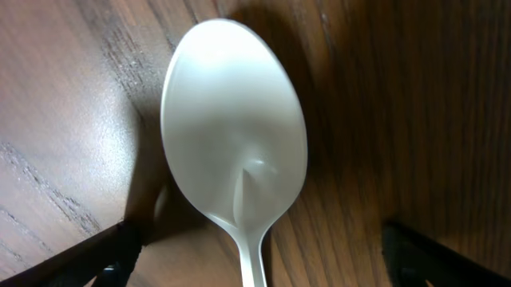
For the gripper to line up with the white spoon, what vertical move in the end effector's frame is needed? Report lengths in mm. 42 mm up.
how far left or right do the fingers have to go to be in line with the white spoon
Report lengths in mm. 5 mm left.
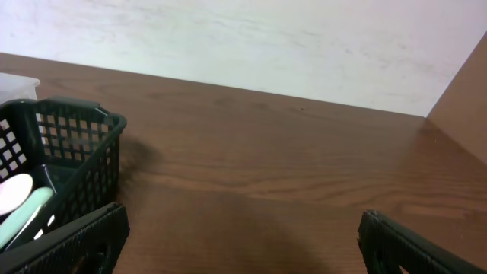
how far left or right do the fingers have to go to be in line with the basket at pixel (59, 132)
Report lengths in mm. 213 mm left.
